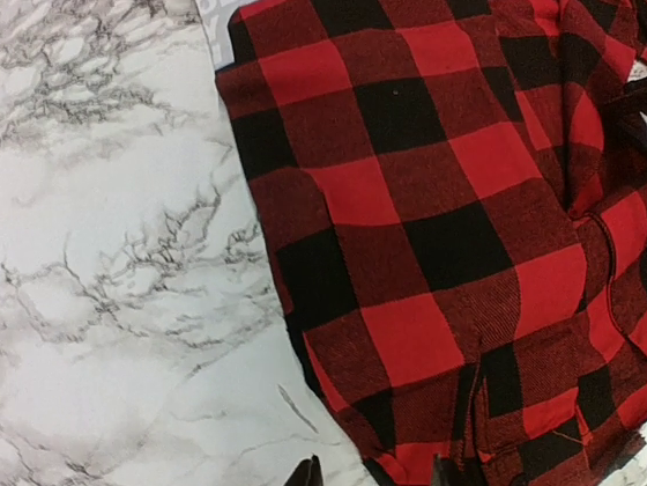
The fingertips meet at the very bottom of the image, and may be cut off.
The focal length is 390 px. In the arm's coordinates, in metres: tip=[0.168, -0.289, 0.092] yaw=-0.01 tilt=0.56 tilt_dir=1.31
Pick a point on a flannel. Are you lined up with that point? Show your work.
Flannel: pixel (503, 292)
Spot straight below the gripper: (353, 416)
Offset right in the picture ≈ 0.063 m
Offset up in the picture ≈ 0.052 m
Picture right, in the arm's axes = (cos(yaw), sin(yaw)) = (cos(-0.01), sin(-0.01)) = (1.000, -0.010)
Picture up, in the arm's axes = (-sin(yaw), cos(yaw)) = (0.010, 1.000)
Move = offset right × picture right + offset up × picture up = 0.063 × (1.000, -0.010) + 0.052 × (0.010, 1.000) = (0.064, 0.051) m
Target = tip + move = (0.168, -0.289) + (0.064, 0.051) = (0.232, -0.238) m
Distance to move = √(0.064² + 0.051²) = 0.082 m
Lined up (within 0.02 m)? 0.082 ≥ 0.02, so no
